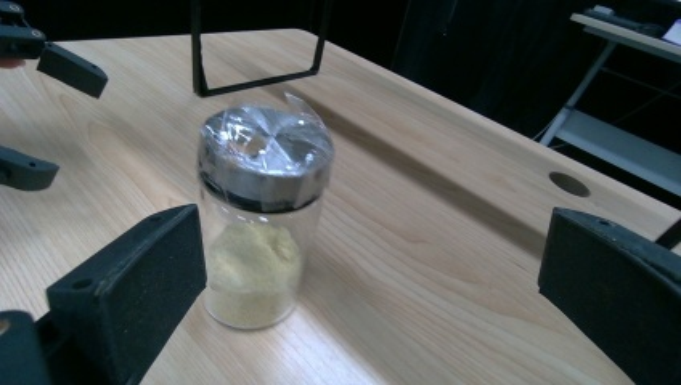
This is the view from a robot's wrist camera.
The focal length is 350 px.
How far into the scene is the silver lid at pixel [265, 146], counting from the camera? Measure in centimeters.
~13.3 cm
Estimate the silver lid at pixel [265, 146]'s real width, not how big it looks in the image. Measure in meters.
~0.050 m
